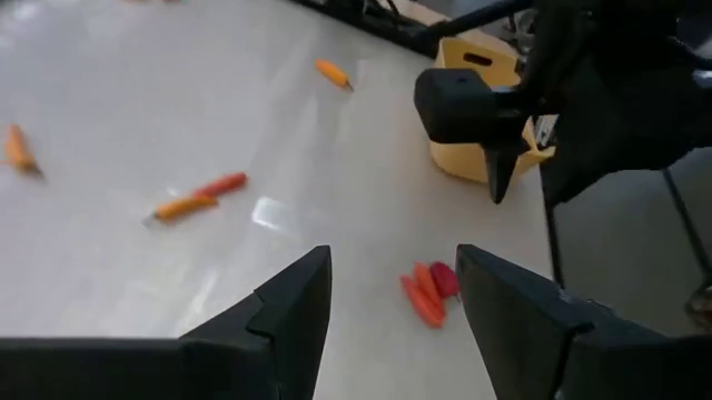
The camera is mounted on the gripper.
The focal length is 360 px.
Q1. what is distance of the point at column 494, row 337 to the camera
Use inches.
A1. 3.2

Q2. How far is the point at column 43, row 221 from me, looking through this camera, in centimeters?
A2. 29.7

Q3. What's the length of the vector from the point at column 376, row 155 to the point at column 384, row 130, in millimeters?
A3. 49

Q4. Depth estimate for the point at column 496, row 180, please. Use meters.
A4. 0.265

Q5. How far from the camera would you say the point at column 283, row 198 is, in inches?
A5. 14.8

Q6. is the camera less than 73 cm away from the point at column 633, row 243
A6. no

